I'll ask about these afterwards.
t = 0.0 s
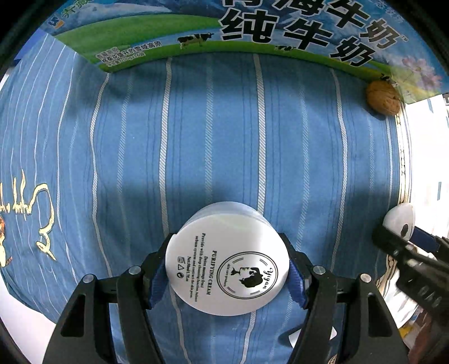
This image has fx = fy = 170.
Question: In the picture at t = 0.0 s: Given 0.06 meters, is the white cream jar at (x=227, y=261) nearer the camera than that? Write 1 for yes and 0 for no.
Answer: 0

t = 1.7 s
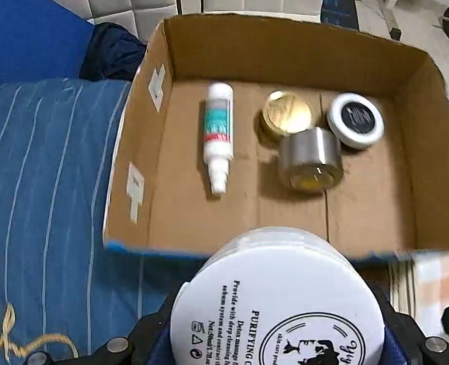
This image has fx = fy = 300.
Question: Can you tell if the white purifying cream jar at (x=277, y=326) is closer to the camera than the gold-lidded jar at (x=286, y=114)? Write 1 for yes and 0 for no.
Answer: 1

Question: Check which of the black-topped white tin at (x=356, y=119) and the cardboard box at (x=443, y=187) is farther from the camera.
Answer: The black-topped white tin.

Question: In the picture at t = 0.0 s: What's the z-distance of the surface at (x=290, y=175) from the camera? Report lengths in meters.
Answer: 0.111 meters.

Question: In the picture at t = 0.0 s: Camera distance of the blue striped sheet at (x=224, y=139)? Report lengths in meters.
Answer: 0.111 meters.

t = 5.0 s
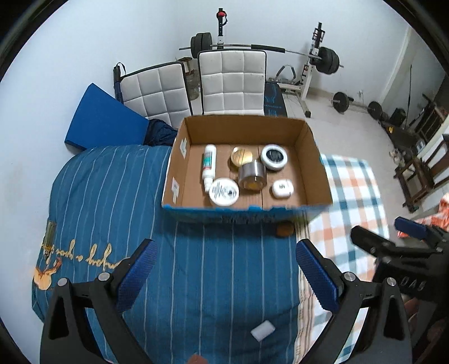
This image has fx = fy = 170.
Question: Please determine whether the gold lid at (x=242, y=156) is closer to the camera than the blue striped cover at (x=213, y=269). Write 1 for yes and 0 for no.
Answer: 0

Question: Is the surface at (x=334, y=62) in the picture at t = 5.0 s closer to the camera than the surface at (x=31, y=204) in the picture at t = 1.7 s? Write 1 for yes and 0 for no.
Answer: 0

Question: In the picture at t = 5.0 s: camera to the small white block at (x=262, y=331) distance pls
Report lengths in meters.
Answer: 0.270 meters.

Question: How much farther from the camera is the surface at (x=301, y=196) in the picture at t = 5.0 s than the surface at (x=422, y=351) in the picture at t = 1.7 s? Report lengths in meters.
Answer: 0.366 meters.

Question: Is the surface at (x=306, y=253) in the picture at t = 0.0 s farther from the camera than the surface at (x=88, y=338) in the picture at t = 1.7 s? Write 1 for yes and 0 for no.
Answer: 0

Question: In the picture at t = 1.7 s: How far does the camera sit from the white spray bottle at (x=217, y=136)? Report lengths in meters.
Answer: 0.327 meters.

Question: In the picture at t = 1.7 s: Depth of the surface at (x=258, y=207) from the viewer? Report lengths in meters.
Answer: 0.332 meters.

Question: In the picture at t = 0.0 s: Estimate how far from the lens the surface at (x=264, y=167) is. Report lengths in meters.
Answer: 0.112 meters.

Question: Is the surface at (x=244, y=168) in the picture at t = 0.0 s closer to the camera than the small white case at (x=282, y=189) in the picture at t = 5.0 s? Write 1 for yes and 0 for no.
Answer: 1

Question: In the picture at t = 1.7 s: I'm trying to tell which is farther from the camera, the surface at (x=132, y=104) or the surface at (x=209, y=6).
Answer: The surface at (x=209, y=6).

